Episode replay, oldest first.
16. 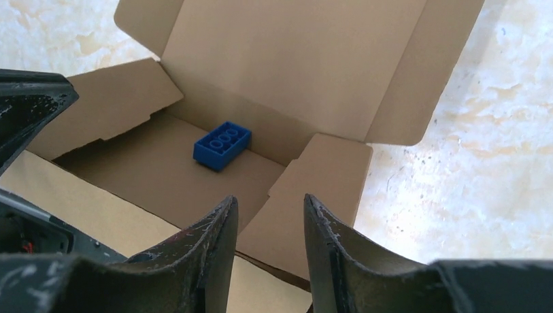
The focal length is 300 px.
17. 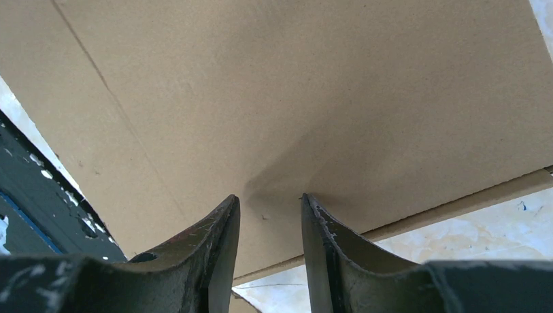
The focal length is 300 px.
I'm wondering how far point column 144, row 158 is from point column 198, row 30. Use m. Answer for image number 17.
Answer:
I get 0.076 m.
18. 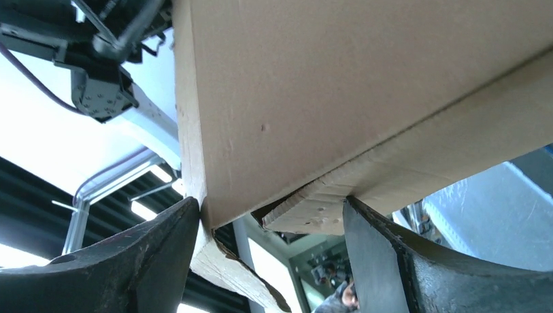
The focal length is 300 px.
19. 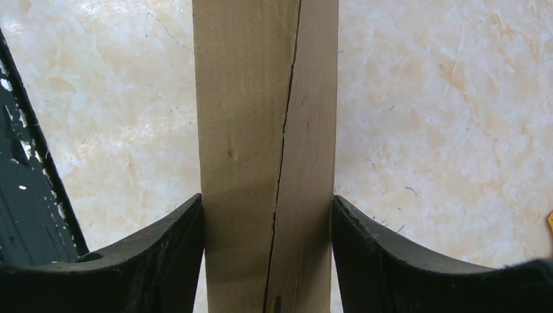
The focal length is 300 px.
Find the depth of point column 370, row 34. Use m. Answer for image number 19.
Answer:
It's roughly 0.333 m from the lens.
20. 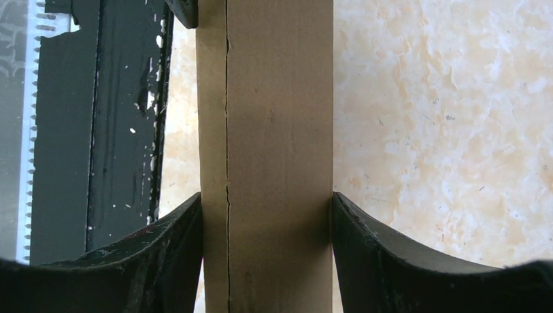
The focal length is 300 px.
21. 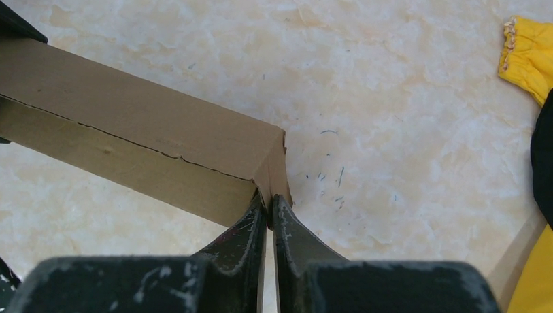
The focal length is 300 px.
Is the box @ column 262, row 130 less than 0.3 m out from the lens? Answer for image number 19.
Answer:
yes
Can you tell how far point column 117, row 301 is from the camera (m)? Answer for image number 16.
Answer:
Around 0.041 m.
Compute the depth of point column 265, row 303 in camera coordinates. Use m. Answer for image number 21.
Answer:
Roughly 0.317 m from the viewpoint.
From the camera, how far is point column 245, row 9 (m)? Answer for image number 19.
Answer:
Somewhere near 0.118 m.
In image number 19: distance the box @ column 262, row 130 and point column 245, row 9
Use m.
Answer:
That's roughly 0.049 m.
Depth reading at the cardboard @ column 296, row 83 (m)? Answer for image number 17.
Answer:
Maybe 0.133 m.
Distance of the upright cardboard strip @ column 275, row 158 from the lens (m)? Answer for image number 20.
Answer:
0.115 m, roughly.
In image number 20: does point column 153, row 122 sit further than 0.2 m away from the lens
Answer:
yes
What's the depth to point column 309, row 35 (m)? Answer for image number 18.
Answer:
It's about 0.127 m away.
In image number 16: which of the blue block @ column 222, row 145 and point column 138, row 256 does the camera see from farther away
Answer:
Probably the blue block @ column 222, row 145.
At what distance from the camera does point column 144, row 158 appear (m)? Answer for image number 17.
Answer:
0.165 m.
